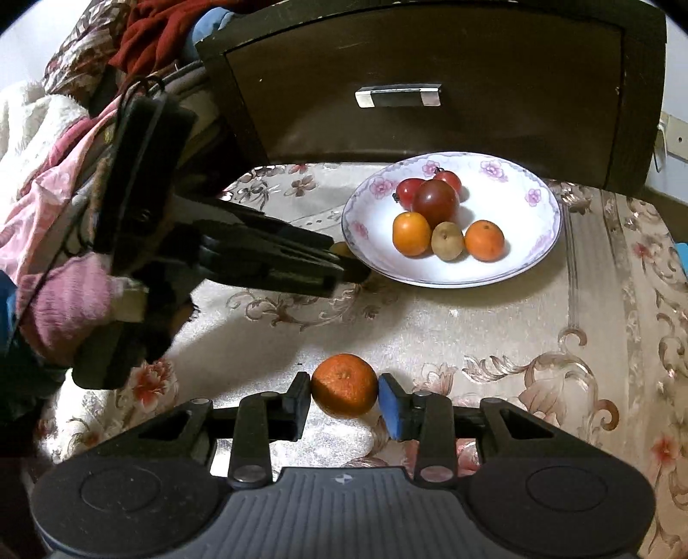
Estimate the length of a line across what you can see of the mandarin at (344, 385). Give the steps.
Actual size ≈ 2.9 cm
Edges: (344, 353), (344, 419)
Apparent size = 419 − 353 = 66 px
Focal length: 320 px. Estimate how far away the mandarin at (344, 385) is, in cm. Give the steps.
Distance = focal length × actual size ÷ apparent size = 320 × 2.9 ÷ 66 = 14.1 cm
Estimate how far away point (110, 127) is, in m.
0.279
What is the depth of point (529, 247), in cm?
21.1
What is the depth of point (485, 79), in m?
0.225
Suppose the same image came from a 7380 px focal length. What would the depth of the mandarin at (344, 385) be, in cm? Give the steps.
Distance = focal length × actual size ÷ apparent size = 7380 × 2.9 ÷ 66 = 324.3 cm
